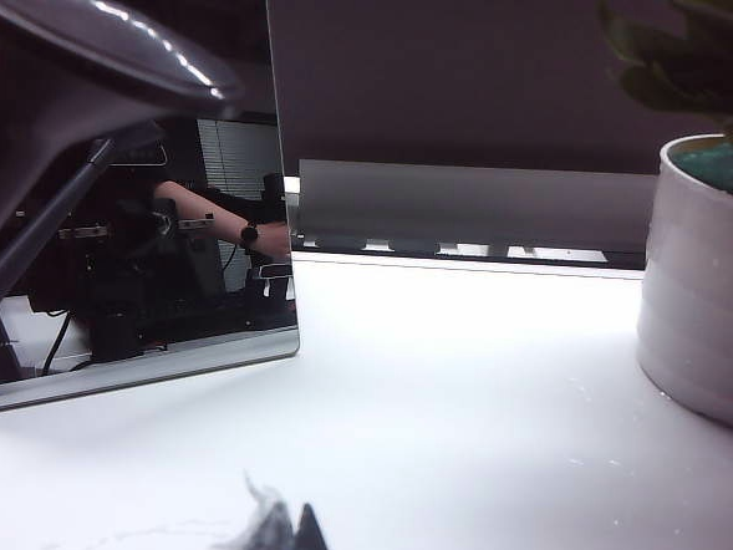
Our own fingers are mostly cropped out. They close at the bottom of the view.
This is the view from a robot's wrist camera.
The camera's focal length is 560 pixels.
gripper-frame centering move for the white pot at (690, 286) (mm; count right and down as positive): 193, 63
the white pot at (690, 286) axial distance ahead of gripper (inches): 8.2
